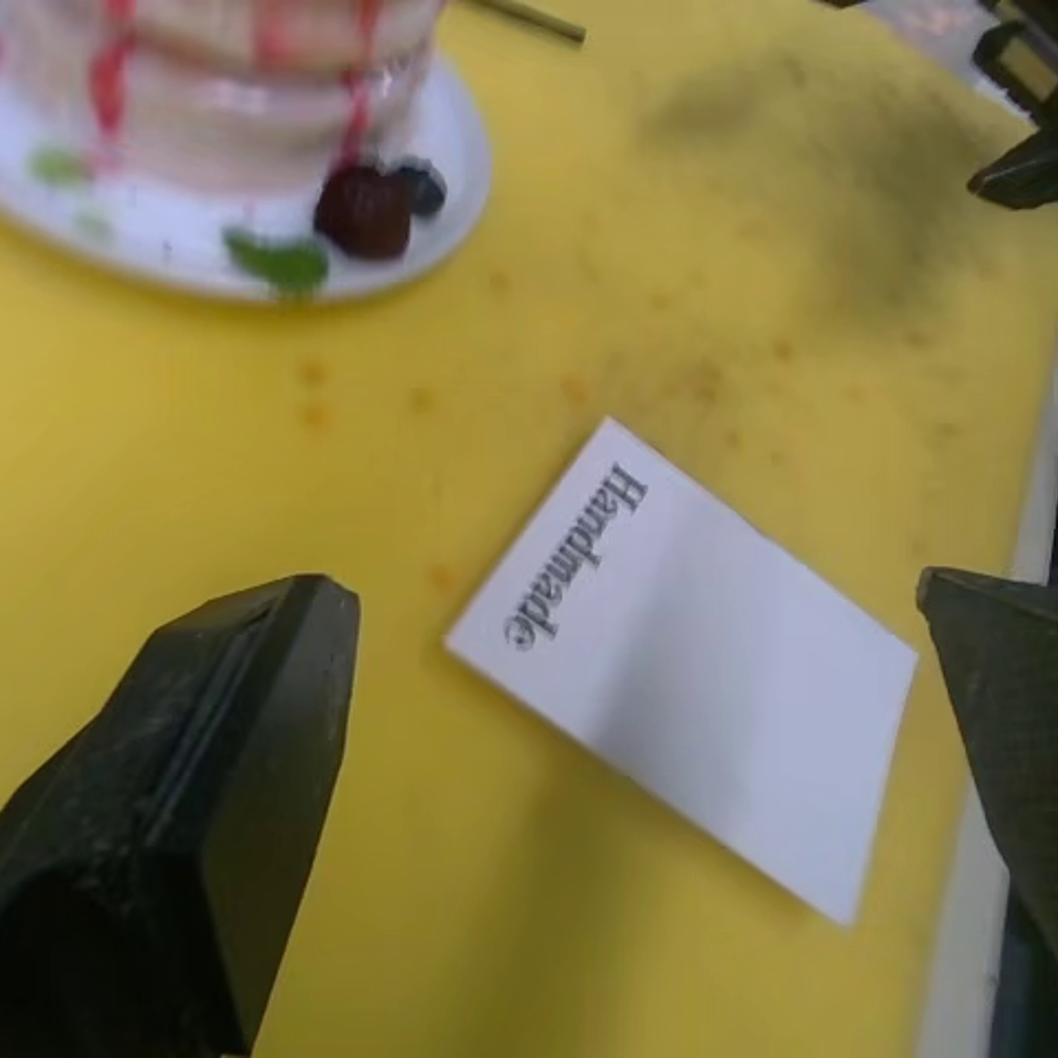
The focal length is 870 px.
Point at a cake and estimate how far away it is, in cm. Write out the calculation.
Location: (203, 93)
Edges: (29, 95), (415, 95)
Size in pixels = 415 - 29 = 386 px
Real size ≈ 6.8 cm
Distance = focal length * real size / size in pixels = 870 * 6.8 / 386 = 15.3 cm
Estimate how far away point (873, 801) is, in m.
0.154
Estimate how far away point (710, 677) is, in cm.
15.4
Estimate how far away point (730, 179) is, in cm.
27.1
